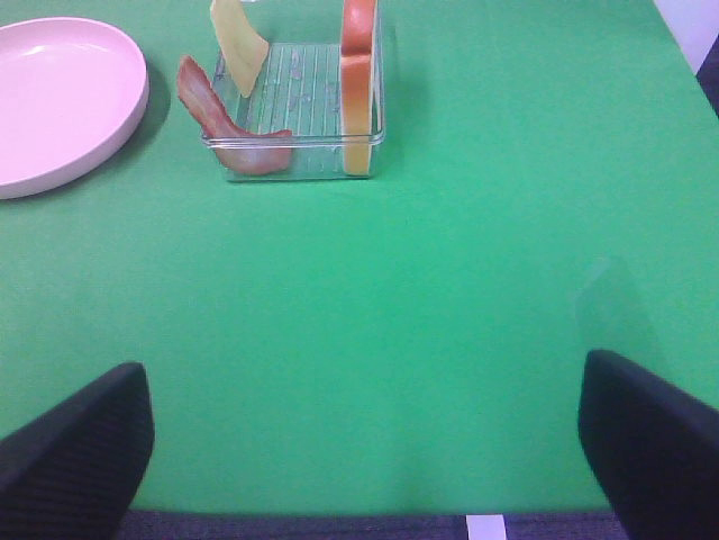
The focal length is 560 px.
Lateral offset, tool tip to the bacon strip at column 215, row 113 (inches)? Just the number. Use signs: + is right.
-3.8
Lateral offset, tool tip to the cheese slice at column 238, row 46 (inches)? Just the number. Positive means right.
-3.7
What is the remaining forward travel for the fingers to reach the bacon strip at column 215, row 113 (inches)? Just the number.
12.2
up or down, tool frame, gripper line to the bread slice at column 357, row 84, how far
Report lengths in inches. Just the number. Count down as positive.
-1.7
